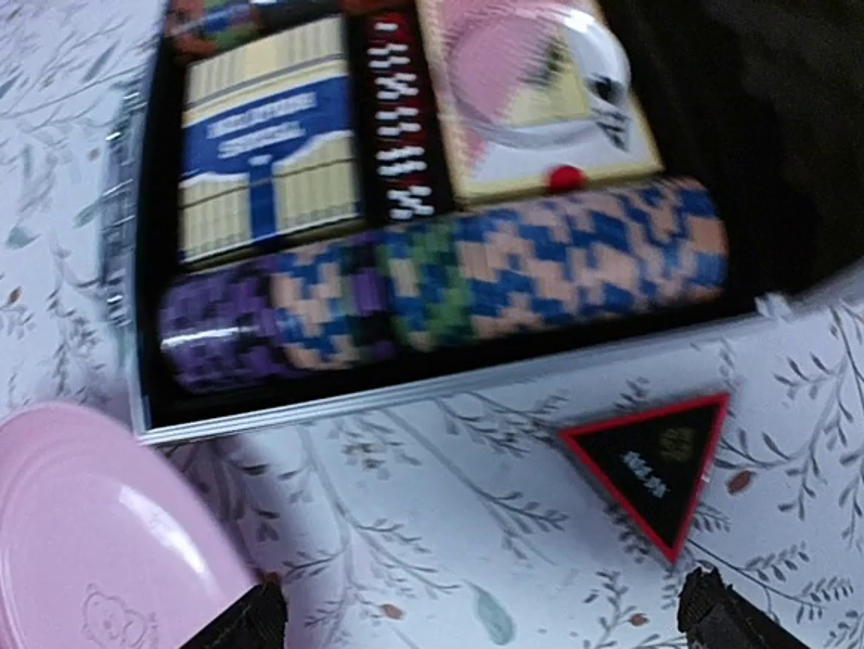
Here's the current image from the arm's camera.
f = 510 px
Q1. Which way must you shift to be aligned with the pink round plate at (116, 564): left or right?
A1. left

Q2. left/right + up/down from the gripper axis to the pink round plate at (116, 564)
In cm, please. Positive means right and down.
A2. [-15.0, 5.9]

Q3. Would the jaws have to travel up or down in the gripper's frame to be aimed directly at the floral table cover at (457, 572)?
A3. down

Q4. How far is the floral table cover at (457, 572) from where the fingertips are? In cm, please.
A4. 7.2

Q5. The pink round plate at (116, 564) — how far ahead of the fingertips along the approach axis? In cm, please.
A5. 4.6

